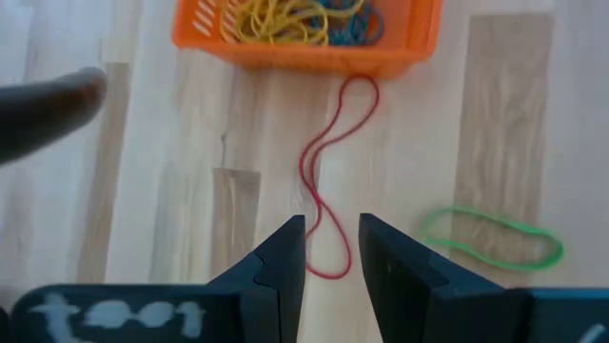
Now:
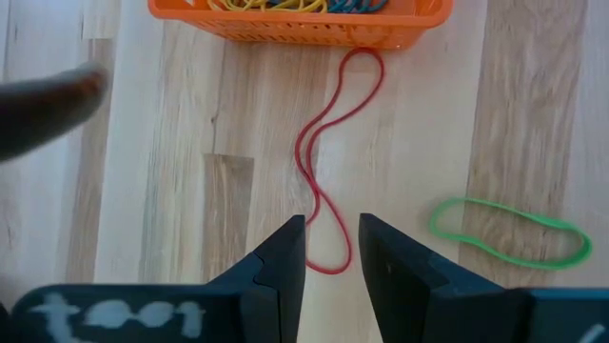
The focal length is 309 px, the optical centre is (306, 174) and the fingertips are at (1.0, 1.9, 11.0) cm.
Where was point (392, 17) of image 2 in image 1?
[385, 50]
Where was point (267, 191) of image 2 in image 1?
[273, 202]
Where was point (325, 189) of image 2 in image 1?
[327, 200]
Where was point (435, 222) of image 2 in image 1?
[427, 230]
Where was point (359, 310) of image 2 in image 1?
[359, 313]
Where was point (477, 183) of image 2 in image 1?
[463, 194]
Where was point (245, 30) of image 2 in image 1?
[255, 59]
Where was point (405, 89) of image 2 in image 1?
[398, 110]
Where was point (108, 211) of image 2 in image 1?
[120, 222]
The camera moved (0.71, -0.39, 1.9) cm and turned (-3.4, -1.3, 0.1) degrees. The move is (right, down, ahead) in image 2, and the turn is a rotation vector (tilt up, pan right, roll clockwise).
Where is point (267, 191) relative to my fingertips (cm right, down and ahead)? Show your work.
In image 1: (273, 202)
Lens distortion: small
Without the rotation = (273, 202) rotated by (3.4, 1.3, -0.1) degrees = (280, 184)
Parallax in x = 280 − 267 = 13 px
Pixels from centre = 280 − 306 = -26 px
Depth = (focal length × move right − pixels from centre × move ahead) ÷ parallax = (309 × 0.71 − (-26) × 1.9) ÷ 13 = (219.39 − (-49.4)) ÷ 13 = 268.79 ÷ 13 = 20.7 cm
Right of the camera = (x − centre x) × depth ÷ focal length = (267 − 306) × 20.7 ÷ 309 = -2.6 cm
Down from the camera = (y − centre y) × depth ÷ focal length = (191 − 174) × 20.7 ÷ 309 = 1.1 cm
Offset = (right, down, depth) − fingertips = (-2.6, 1.1, 20.7) − (1.0, 1.9, 11.0) = (-3.6, -0.8, 9.7) cm
Between the fingers? no
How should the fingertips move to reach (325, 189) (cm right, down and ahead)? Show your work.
In image 1: (327, 200)
Lens distortion: small
Without the rotation = (327, 200) rotated by (3.4, 1.3, -0.1) degrees = (334, 182)
Parallax in x = 334 − 325 = 9 px, too small to triangulate
Depth by eye ≈ 19.5 cm
Right of the camera = (x − centre x) × depth ÷ focal length = (325 − 306) × 19.5 ÷ 309 = 1.2 cm
Down from the camera = (y − centre y) × depth ÷ focal length = (189 − 174) × 19.5 ÷ 309 = 0.9 cm
Offset = (right, down, depth) − fingertips = (1.2, 0.9, 19.5) − (1.0, 1.9, 11.0) = (0.2, -1.0, 8.5) cm
Between the fingers? no
